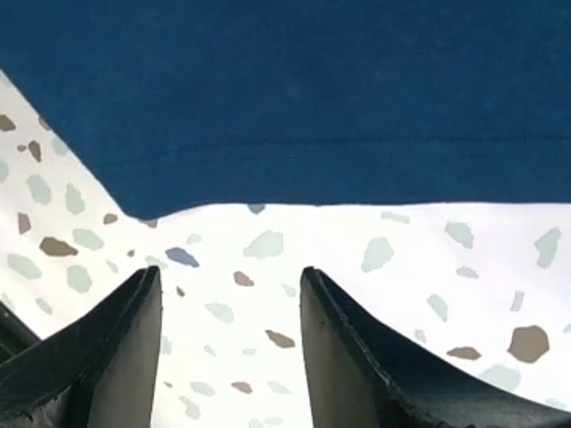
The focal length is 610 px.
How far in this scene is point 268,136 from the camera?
22.6cm

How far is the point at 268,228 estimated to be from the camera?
0.841 ft

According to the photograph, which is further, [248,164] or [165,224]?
[165,224]

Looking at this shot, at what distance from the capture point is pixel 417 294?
26.0 cm

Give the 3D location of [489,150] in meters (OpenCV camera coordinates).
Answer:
(0.069, -0.022, 0.214)

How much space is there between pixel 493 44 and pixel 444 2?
21 millimetres

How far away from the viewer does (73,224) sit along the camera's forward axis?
0.279m

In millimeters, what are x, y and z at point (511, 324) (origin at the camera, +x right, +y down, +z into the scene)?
(92, 45, 259)

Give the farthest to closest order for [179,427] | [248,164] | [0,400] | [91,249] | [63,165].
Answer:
[179,427] > [91,249] > [63,165] > [248,164] > [0,400]

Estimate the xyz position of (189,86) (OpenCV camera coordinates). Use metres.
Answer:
(-0.035, -0.046, 0.220)

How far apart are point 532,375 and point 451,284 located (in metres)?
0.060

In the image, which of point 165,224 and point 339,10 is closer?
point 339,10

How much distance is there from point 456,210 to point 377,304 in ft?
0.189

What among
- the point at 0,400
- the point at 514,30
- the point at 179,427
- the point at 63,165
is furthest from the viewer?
the point at 179,427

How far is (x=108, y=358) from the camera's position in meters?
0.088

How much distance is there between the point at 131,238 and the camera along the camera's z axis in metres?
0.276

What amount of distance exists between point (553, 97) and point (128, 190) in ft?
0.528

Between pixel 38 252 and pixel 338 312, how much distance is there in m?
0.225

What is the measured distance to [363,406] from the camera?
0.258ft

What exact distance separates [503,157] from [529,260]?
4.8 centimetres

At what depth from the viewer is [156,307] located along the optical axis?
0.133 m

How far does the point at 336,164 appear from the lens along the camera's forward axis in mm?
229

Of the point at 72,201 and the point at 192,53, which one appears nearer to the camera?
the point at 192,53
